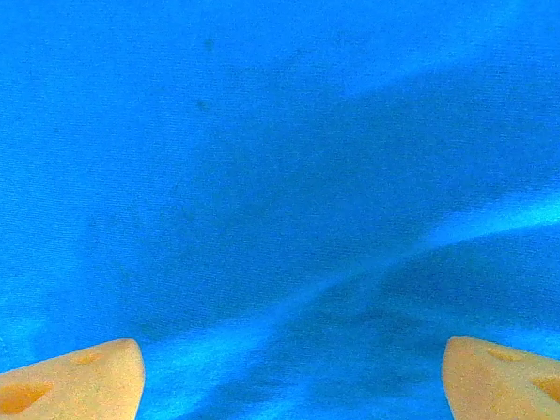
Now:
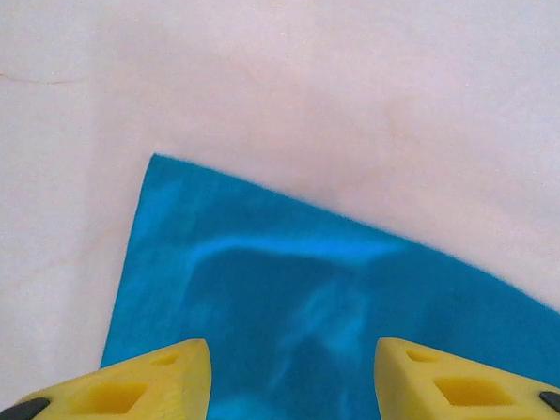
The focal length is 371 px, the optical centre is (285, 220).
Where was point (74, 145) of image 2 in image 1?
out of view
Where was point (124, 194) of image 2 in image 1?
out of view
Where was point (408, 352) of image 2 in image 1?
on the gripper
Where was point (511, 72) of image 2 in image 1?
out of view
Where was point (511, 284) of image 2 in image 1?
out of view
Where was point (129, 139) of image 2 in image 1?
out of view
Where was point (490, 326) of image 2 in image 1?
out of view
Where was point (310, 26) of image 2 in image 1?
out of view
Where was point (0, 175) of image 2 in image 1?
out of view
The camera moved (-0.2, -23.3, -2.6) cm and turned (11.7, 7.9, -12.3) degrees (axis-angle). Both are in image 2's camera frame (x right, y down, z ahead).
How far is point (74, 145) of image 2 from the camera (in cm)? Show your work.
Same point in image 1: out of view, so can't triangulate
Depth ≈ 12.4 cm
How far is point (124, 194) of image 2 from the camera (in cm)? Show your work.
Same point in image 1: out of view, so can't triangulate
Depth ≈ 12.4 cm
